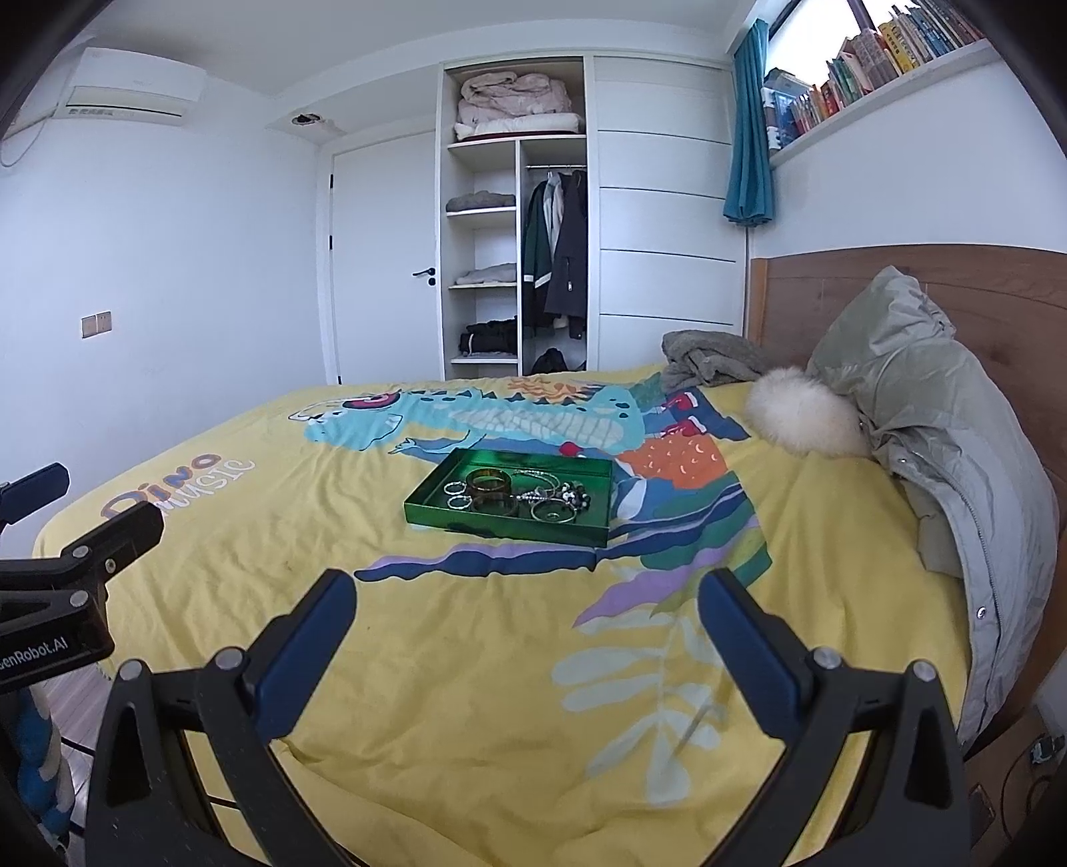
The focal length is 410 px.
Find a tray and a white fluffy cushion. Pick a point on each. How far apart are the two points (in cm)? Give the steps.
Tray: at (494, 524), depth ≈ 56.3 cm
White fluffy cushion: at (804, 417), depth ≈ 52.8 cm
Gap in the image plane ≈ 49.9 cm
Depth gap = 56.3 - 52.8 = 3.5 cm
Straight-line distance = sqrt(gap in the image plane^2 + depth gap^2) = sqrt(49.9^2 + 3.5^2) = 50.0 cm
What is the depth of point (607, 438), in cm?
87.8
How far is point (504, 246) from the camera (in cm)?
219.7
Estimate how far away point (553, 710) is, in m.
0.30
